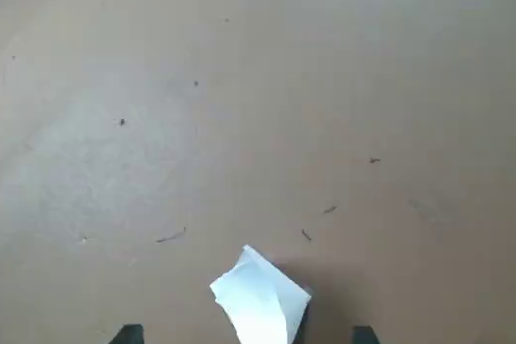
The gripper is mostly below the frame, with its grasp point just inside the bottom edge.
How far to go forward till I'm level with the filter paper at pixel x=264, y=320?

1.1 inches

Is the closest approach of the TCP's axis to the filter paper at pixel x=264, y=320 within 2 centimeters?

Yes

